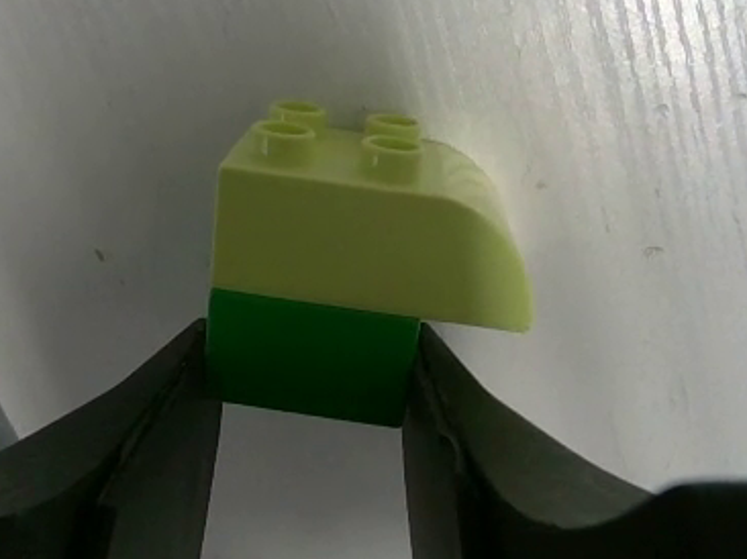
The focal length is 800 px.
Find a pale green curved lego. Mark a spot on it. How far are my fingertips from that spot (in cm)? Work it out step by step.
Where the fingertips would meet: at (311, 342), depth: about 14.9 cm
Pale green curved lego: at (382, 221), depth: about 11.2 cm
Ahead = object depth - fingertip depth = 11.2 - 14.9 = -3.7 cm
Right of the fingertips: about 1.1 cm
Down from the fingertips: about -2.1 cm
Straight-line distance = sqrt(ahead^2 + right^2 + down^2) = sqrt((-3.7)^2 + 1.1^2 + (-2.1)^2) = 4.4 cm
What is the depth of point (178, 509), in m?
0.108
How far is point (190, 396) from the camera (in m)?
0.116
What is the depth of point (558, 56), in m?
0.132
